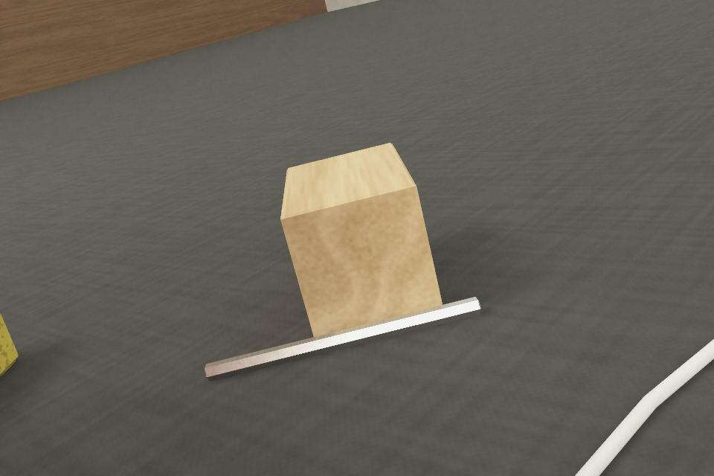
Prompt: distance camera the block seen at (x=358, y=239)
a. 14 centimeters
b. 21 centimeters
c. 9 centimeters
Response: b

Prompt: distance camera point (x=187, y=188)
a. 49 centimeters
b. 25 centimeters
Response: a

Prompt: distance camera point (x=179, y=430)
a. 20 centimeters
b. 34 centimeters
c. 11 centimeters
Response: a

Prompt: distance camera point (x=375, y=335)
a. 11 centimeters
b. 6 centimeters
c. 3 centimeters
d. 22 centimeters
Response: d

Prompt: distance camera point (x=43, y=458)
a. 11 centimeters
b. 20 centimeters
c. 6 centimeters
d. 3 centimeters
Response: b

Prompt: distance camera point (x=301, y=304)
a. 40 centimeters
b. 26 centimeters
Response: b

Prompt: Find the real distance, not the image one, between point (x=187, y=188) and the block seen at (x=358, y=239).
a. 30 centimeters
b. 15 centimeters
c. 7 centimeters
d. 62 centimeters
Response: a

